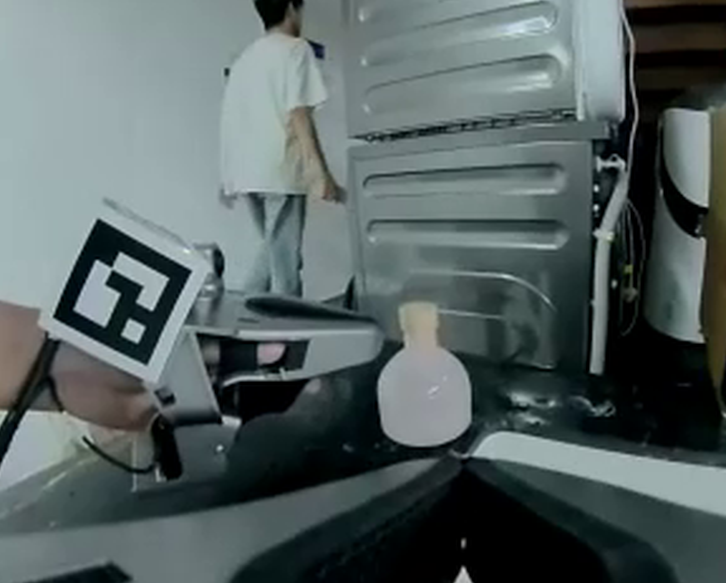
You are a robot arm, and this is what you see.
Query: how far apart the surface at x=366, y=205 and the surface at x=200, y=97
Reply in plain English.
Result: A straight line from the surface at x=366, y=205 to the surface at x=200, y=97 would be 1.651 m long.
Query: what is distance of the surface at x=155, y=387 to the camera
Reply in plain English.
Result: Seen from the camera, the surface at x=155, y=387 lies at a depth of 0.191 m.
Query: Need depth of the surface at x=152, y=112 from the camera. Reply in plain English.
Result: The range from the camera to the surface at x=152, y=112 is 1.741 m.
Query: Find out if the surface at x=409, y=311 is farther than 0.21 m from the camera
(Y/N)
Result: Y.
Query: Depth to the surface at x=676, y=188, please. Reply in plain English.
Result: Judging by eye, the surface at x=676, y=188 is 0.880 m from the camera.
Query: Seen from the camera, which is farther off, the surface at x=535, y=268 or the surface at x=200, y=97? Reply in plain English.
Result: From the camera's viewpoint, the farther of the surface at x=535, y=268 and the surface at x=200, y=97 is the surface at x=200, y=97.
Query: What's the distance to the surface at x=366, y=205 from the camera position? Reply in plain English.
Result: The camera sees the surface at x=366, y=205 at a depth of 0.798 m.
